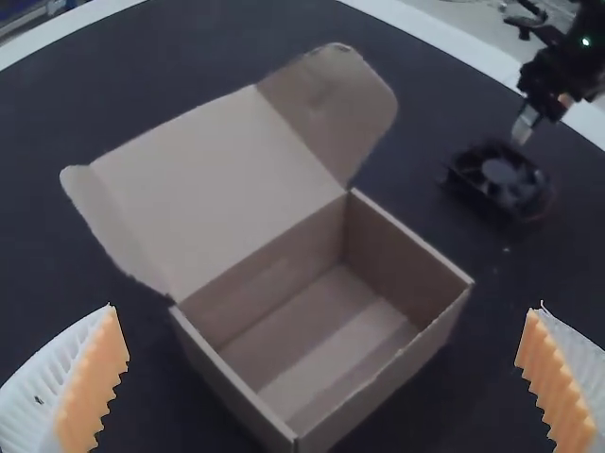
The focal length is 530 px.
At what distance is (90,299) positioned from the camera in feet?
1.43

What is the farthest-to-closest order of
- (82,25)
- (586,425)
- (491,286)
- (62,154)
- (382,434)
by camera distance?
(82,25) → (62,154) → (491,286) → (382,434) → (586,425)

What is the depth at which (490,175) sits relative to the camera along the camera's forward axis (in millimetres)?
540

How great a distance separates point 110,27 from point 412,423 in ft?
2.72

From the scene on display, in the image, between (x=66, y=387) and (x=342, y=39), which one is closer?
(x=66, y=387)

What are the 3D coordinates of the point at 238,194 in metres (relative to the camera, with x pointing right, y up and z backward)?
(-0.066, 0.031, -0.388)

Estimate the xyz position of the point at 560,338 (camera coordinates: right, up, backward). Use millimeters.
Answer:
(58, -26, -116)

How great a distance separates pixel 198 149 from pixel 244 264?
0.322 feet

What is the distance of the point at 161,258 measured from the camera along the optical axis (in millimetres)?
348

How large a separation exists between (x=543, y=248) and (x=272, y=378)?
308 millimetres

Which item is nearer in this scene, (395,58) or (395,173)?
(395,173)

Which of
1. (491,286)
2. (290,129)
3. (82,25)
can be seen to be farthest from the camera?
(82,25)

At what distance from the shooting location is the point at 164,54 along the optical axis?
734 mm

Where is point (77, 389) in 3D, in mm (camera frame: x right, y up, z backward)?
(-56, -35, -100)

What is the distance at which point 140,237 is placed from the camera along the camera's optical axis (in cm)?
34.9

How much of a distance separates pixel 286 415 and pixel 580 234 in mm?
377

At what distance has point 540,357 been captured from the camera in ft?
0.40

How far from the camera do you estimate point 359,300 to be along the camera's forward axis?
45.5 cm

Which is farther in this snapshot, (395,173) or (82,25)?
(82,25)

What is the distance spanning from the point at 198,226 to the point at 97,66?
513 mm

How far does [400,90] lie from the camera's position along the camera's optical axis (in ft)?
2.26

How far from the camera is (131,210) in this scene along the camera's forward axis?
1.163 ft

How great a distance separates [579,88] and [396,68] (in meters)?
0.35
